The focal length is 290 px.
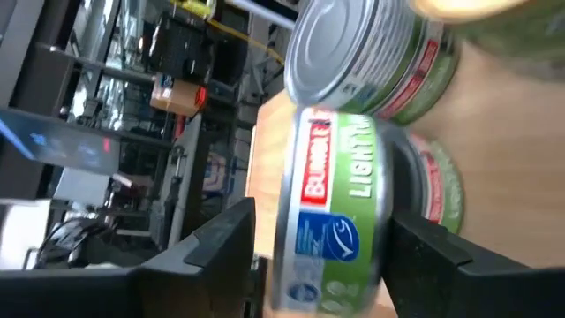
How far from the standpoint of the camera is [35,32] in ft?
8.47

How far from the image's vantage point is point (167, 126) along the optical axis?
2936 mm

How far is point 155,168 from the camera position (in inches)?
134.08

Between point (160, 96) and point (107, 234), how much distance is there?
167.8 centimetres

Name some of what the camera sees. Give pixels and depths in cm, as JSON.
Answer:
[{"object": "gold tin", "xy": [494, 22], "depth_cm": 8.4}]

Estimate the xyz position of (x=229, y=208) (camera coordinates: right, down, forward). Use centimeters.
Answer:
(-1.9, 1.6, 9.2)

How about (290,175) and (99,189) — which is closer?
(290,175)

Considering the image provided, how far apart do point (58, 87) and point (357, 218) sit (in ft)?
11.30

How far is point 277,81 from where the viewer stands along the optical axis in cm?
274.5

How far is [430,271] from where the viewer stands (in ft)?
0.22

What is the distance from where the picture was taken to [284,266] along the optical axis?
8.4 centimetres

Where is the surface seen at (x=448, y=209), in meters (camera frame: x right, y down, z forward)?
(0.073, 0.023, 0.131)

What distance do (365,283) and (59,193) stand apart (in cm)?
304.9

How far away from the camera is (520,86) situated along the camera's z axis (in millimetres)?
124

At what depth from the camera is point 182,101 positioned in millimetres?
2097

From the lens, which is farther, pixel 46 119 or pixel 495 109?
pixel 46 119

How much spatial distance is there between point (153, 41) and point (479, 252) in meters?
2.18

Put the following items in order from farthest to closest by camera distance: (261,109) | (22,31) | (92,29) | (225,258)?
(92,29), (22,31), (261,109), (225,258)
